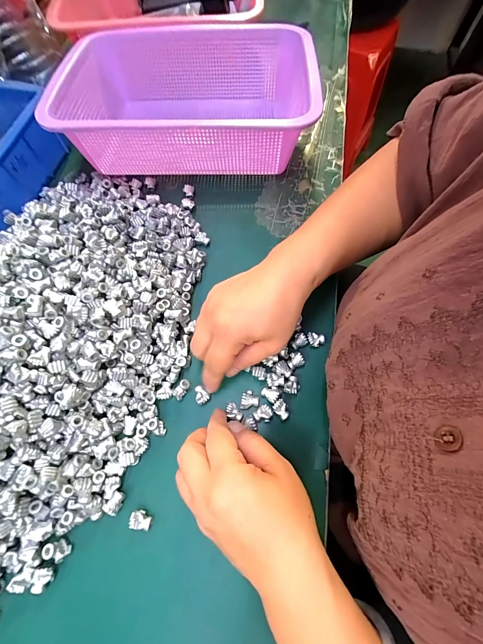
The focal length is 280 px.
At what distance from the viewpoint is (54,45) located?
414 millimetres

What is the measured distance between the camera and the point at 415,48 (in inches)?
60.70

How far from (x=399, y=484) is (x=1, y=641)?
31.0 centimetres

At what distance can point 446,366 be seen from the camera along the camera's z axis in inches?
6.08

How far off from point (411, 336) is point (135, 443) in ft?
0.763

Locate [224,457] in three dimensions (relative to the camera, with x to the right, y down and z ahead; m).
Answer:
(-0.012, 0.093, 0.194)

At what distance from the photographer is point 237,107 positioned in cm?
43.0

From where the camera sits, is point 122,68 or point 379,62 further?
point 379,62

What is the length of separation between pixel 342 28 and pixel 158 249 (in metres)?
0.555

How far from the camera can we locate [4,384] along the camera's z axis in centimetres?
22.6

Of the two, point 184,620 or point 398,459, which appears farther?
point 184,620

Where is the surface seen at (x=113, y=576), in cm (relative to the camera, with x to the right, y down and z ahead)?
(-10.2, 20.2, 22.4)

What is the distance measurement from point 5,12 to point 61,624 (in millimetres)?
695

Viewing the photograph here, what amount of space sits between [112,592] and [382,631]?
194 millimetres

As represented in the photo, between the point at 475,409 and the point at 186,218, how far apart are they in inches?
12.24

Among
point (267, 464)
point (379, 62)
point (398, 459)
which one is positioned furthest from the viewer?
point (379, 62)

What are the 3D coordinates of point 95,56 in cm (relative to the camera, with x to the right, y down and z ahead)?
(-19.2, -34.9, 37.1)

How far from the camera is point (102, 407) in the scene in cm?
25.8

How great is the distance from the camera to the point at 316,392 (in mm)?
271

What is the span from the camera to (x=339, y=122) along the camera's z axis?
415 millimetres

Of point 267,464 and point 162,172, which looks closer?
point 267,464

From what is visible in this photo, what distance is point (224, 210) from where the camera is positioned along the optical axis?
14.05 inches

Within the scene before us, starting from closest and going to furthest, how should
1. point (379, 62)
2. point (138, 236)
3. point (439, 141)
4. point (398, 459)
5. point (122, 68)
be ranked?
point (398, 459), point (439, 141), point (138, 236), point (122, 68), point (379, 62)
